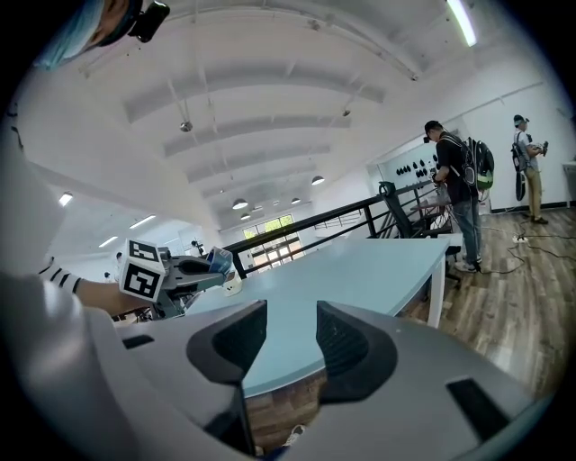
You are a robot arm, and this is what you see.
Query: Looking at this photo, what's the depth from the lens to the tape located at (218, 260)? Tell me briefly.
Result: Estimated at 0.30 m.
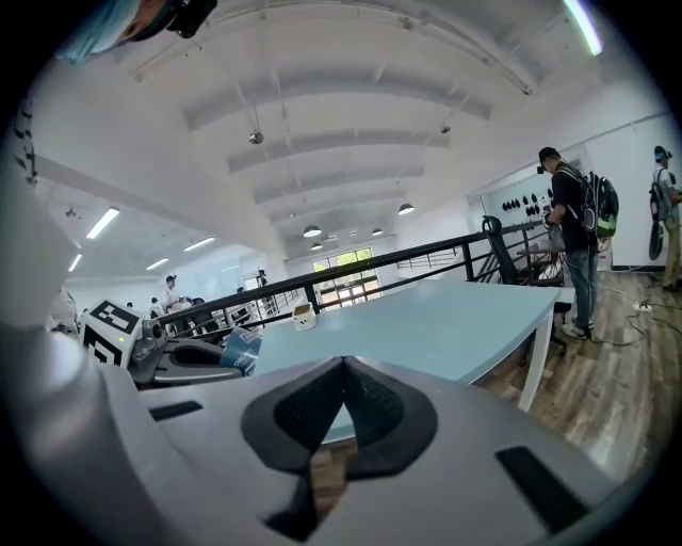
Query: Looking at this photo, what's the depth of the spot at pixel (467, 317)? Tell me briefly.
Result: Estimated at 0.45 m.
